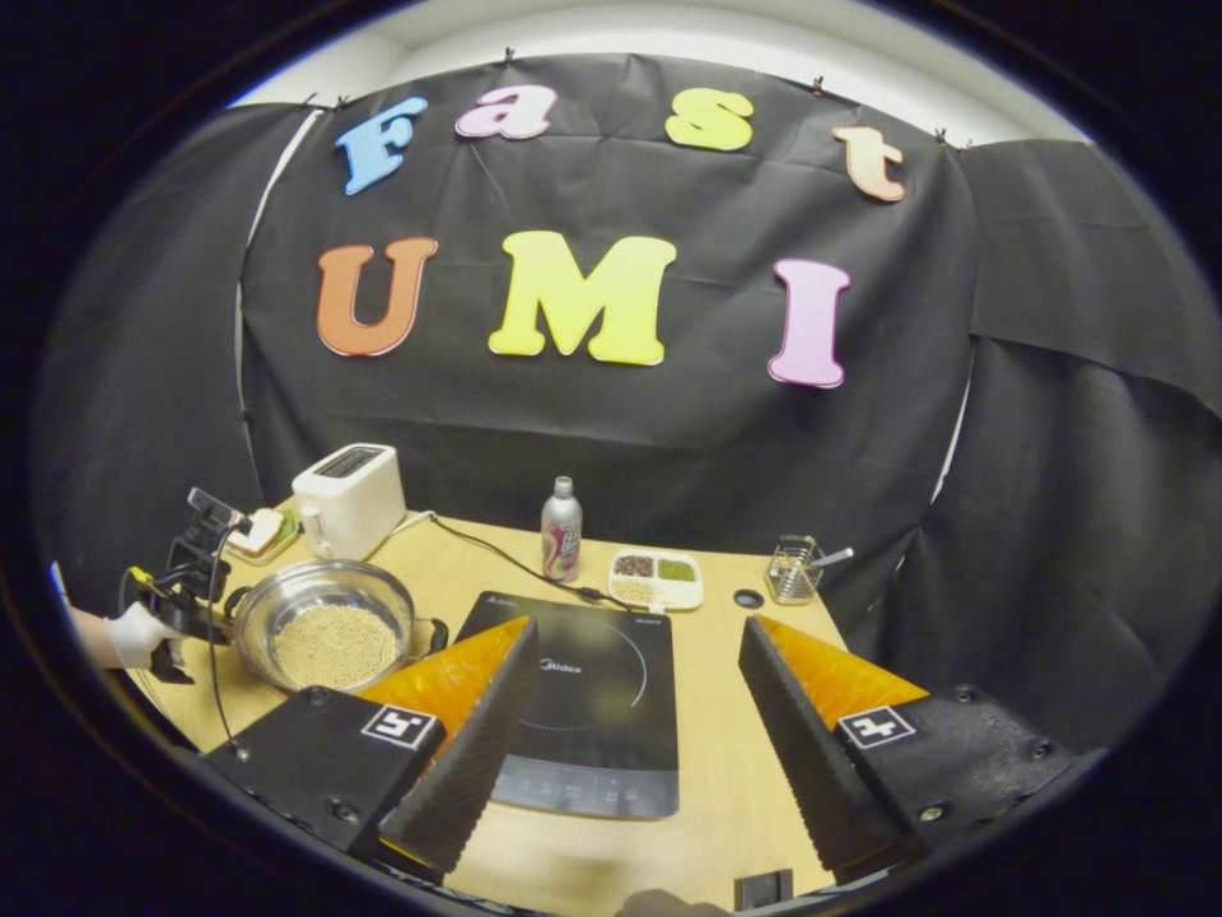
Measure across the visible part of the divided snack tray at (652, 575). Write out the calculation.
Physical size ≈ 15.8 cm
Edge pixels: (610, 574), (701, 584)
Size in the image = √((701 − 610)² + (584 − 574)²) = 92 px
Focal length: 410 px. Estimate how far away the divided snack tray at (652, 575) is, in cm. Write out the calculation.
Depth = focal length × physical size / size in the image = 410 × 15.8 / 92 = 70.4 cm
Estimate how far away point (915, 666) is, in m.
0.726
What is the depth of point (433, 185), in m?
0.646
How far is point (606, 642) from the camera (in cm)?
47.6
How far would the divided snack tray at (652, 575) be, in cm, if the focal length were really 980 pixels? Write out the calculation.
Depth = focal length × physical size / size in the image = 980 × 15.8 / 92 = 168.3 cm
